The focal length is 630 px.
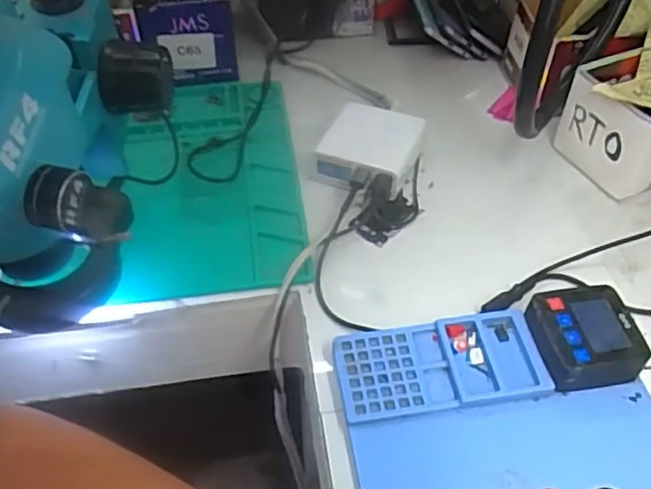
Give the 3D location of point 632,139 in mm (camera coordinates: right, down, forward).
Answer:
(271, -93, 554)

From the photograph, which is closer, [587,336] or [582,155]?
[587,336]

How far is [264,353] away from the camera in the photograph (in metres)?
0.57

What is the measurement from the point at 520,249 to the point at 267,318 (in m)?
0.23

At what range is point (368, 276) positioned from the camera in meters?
0.53

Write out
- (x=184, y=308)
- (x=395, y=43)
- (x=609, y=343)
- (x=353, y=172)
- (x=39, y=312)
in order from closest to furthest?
1. (x=39, y=312)
2. (x=609, y=343)
3. (x=184, y=308)
4. (x=353, y=172)
5. (x=395, y=43)

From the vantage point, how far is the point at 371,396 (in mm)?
447

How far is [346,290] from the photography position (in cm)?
51.3

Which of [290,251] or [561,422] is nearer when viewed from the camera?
[561,422]

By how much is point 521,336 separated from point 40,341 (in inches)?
15.33

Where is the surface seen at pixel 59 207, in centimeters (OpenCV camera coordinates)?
(-13.0, -1.8, 30.8)

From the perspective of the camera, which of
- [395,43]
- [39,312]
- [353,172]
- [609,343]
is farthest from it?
[395,43]

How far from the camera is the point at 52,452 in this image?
0.36m

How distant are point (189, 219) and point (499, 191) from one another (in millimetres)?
300

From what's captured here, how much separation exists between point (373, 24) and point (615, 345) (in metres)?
0.50

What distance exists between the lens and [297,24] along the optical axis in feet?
2.54

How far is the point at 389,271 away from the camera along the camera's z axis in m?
0.54

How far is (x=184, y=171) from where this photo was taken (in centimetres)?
61.1

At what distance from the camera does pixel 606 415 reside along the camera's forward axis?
0.44m

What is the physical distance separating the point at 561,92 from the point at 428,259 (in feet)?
0.71

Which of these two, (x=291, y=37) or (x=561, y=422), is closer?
(x=561, y=422)

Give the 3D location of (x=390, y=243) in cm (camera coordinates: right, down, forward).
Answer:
(5.8, -0.1, 56.2)

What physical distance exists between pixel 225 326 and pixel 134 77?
21.8 centimetres
